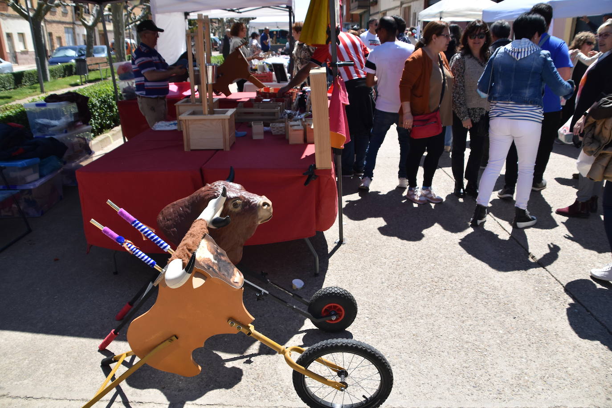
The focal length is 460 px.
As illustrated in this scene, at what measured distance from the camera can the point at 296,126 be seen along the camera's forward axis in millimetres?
3879

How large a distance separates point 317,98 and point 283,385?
1.80 metres

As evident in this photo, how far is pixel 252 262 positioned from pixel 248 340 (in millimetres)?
1017

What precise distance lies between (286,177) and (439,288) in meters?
1.40

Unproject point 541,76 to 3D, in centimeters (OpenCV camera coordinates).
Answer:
(197, -106, 380)

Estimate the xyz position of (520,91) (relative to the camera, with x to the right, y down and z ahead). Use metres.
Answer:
(1.79, -0.93, 3.79)

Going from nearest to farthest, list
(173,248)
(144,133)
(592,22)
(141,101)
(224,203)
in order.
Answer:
(224,203), (173,248), (144,133), (141,101), (592,22)

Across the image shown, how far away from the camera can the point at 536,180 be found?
523cm

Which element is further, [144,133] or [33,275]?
[144,133]

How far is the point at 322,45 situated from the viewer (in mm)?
3969

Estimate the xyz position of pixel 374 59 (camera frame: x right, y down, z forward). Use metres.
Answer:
(0.74, -1.55, 4.89)

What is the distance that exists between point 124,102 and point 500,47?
4.87 meters

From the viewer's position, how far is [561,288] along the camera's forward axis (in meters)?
3.35

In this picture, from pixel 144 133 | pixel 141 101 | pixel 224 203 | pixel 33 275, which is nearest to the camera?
pixel 224 203

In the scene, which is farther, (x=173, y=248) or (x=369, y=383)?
(x=173, y=248)

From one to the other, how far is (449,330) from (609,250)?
6.67 ft

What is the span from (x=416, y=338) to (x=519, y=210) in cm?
213

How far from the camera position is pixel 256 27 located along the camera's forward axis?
25766mm

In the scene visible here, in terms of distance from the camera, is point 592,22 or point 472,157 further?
point 592,22

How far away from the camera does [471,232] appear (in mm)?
4270

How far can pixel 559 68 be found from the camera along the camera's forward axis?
4281 mm

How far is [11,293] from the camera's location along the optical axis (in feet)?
11.0

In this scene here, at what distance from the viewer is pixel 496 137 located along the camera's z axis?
4.05 m
